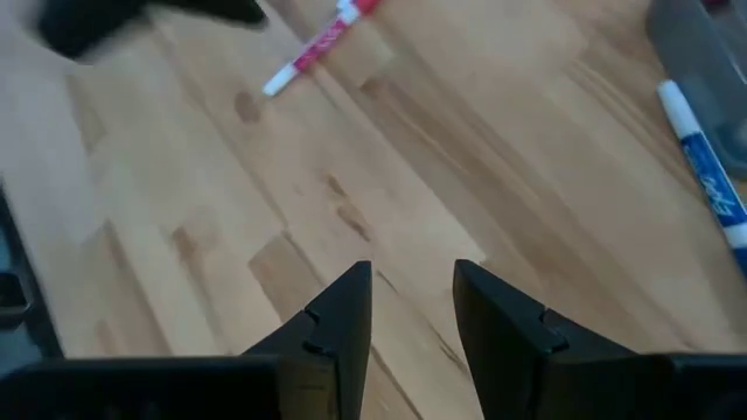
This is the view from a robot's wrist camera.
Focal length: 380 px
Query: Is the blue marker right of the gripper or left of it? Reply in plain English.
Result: To reach the blue marker, the hand has to go right.
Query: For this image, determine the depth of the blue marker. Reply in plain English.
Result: From the viewpoint of this photo, the blue marker is 0.180 m away.
